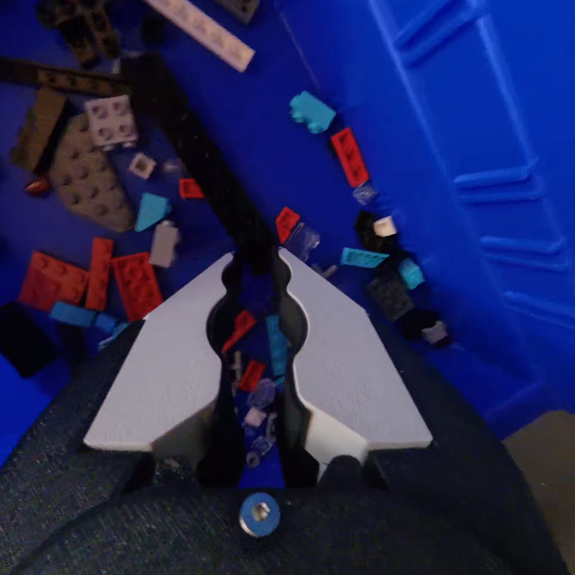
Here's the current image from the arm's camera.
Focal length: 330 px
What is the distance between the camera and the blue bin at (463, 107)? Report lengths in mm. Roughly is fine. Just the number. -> 97
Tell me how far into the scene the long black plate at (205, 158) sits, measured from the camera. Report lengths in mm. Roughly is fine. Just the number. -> 132
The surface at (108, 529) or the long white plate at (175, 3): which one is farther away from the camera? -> long white plate at (175, 3)
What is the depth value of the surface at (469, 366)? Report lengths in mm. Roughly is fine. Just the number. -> 166
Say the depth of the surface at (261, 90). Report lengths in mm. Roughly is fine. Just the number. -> 141
